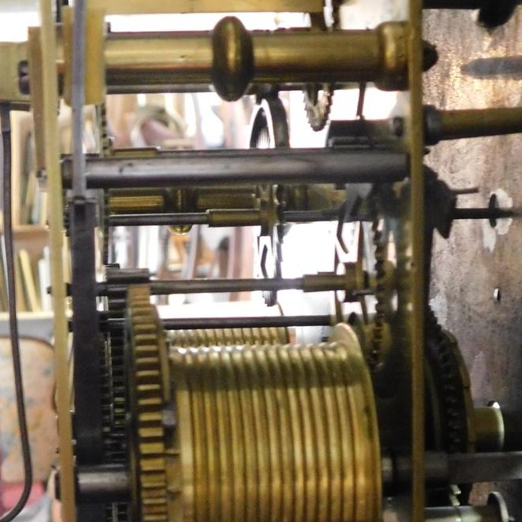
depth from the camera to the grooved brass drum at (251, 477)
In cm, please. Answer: Maybe 31.9 centimetres.
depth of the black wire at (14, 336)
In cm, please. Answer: Maybe 39.4 centimetres.
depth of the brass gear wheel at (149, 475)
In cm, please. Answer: Maybe 31.4 centimetres.
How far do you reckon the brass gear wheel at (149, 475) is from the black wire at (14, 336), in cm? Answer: About 9.1 centimetres.
